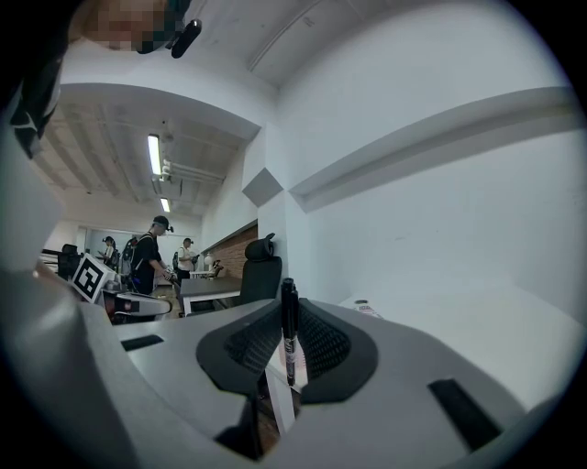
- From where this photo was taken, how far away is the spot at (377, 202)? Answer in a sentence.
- The spot at (377, 202) appears at a camera distance of 65.9 centimeters.
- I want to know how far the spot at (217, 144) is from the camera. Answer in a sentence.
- The spot at (217, 144) appears at a camera distance of 221.4 centimeters.
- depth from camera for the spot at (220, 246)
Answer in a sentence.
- In this image, the depth of the spot at (220, 246) is roughly 287.1 centimeters.
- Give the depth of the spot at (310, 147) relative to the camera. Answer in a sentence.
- The distance from the camera to the spot at (310, 147) is 83.8 centimeters.
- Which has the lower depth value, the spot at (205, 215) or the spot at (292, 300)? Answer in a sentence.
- Between the spot at (205, 215) and the spot at (292, 300), the one that comes first in depth is the spot at (292, 300).
